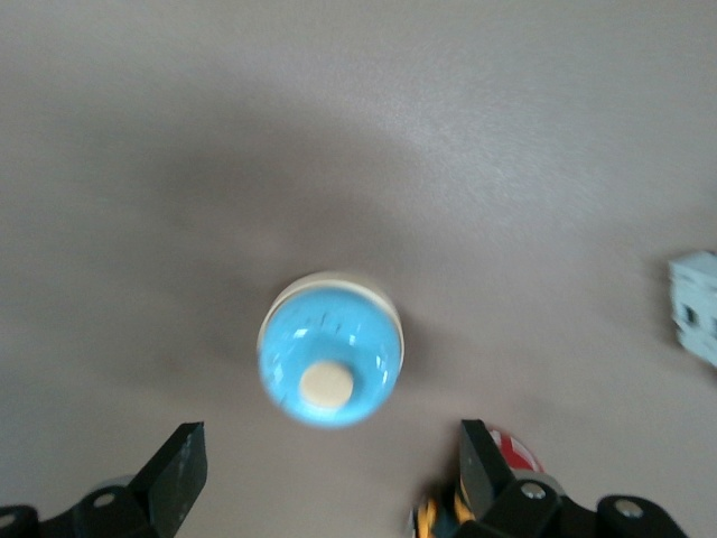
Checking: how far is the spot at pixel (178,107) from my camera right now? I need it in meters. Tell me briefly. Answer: The depth of the spot at pixel (178,107) is 0.171 metres.
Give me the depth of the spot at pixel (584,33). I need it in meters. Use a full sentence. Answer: From the lens, the spot at pixel (584,33) is about 0.162 metres away.
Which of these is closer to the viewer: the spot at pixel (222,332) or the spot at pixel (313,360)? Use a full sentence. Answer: Weighing the spot at pixel (222,332) against the spot at pixel (313,360) for camera distance, the nearer is the spot at pixel (313,360).
